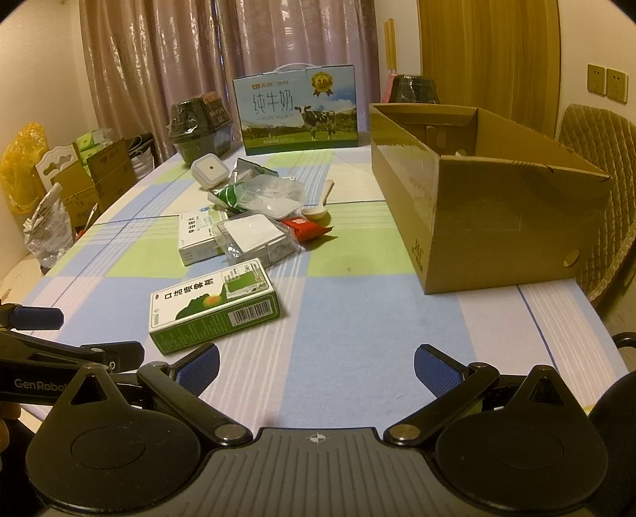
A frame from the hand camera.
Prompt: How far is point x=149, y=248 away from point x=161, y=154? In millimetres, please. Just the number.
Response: 1503

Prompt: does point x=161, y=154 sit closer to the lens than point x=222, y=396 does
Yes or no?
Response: No.

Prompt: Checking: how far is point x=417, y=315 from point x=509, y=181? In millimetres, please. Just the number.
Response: 138

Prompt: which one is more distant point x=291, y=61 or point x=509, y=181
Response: point x=291, y=61

